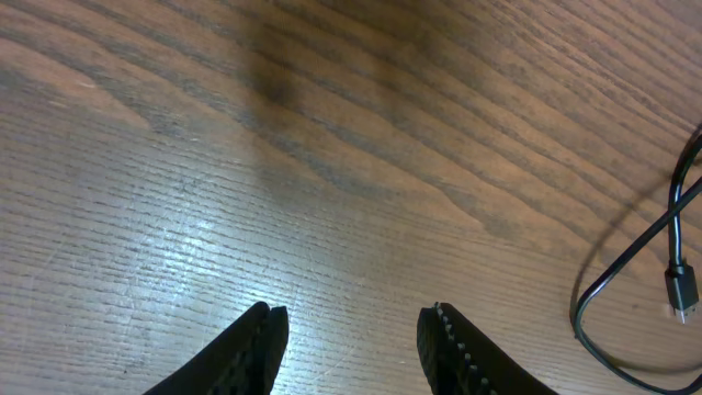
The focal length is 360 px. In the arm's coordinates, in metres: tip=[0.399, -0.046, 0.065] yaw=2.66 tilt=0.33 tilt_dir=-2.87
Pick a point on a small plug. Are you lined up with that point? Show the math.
Small plug: pixel (681, 283)
Spot straight below the gripper: (312, 233)
Gap right in the image: about 0.233 m
Gap up in the image: about -0.048 m
Image right, in the arm's axes = (cos(yaw), sin(yaw)) = (cos(2.66), sin(2.66)) = (-0.886, 0.463)
Image up, in the arm's axes = (-sin(yaw), cos(yaw)) = (-0.463, -0.886)
Move = gap right * image right + gap up * image up = 0.233 * (-0.886, 0.463) + (-0.048) * (-0.463, -0.886) = (-0.184, 0.150) m
Goal = tip + move = (0.399, -0.046) + (-0.184, 0.150) = (0.215, 0.104) m
Distance to move = sqrt((-0.184)^2 + 0.150^2) = 0.237 m
Lined up (within 0.02 m)? 0.237 >= 0.02, so no
